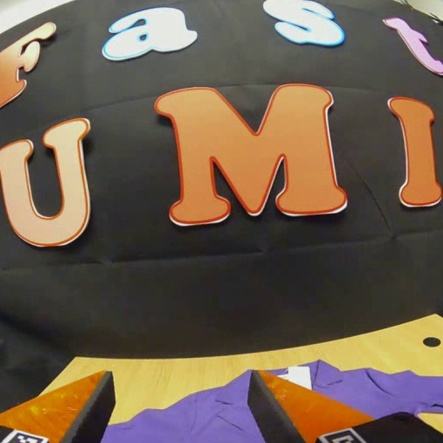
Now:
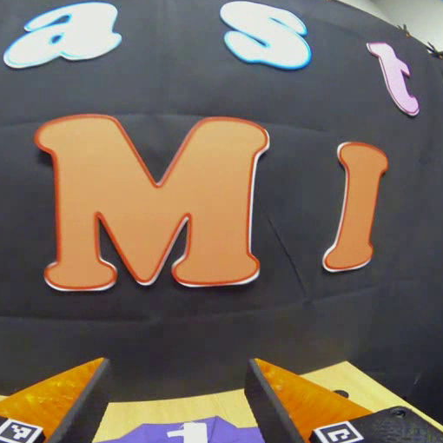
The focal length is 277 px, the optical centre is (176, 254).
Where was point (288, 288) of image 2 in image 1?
[375, 221]
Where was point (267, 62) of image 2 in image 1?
[313, 42]
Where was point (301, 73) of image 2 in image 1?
[341, 48]
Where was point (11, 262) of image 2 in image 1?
[138, 206]
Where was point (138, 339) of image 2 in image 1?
[250, 272]
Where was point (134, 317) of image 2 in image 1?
[246, 249]
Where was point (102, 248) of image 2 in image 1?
[217, 186]
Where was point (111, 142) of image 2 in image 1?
[215, 106]
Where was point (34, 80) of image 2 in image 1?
[136, 68]
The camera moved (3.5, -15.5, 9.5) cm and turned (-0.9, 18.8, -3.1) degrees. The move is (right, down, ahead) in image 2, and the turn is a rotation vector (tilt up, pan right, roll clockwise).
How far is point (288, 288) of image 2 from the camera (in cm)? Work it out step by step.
Match in image 1: (375, 221)
Lens distortion: too large to triangulate
Estimated depth ≈ 55.1 cm
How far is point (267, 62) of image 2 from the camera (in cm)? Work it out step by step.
Match in image 1: (313, 42)
Lens distortion: too large to triangulate
Estimated depth ≈ 38.8 cm
